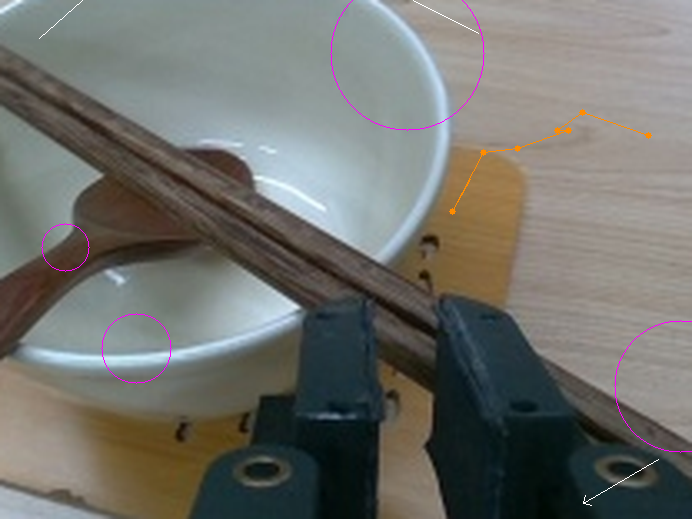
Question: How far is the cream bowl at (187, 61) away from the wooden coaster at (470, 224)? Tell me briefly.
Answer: About 9.4 cm, straight-line.

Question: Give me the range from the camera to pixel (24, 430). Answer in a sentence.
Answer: Pixel (24, 430) sits about 18.4 cm away.

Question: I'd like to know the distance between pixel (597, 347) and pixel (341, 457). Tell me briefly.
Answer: Estimated: 14.2 cm.

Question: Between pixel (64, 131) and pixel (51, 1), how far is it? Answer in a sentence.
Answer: They're about 5.7 cm apart.

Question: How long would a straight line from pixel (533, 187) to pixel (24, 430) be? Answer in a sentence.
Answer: It comes to 16.5 cm.

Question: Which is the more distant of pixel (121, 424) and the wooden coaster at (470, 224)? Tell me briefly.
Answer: The wooden coaster at (470, 224), by depth.

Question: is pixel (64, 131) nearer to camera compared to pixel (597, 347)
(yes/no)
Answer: Yes.

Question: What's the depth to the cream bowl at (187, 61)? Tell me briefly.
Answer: About 20.2 cm from the camera.

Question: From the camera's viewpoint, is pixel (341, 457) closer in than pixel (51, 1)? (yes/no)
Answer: Yes.

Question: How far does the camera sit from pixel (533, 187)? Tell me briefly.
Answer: 23.2 cm or so.

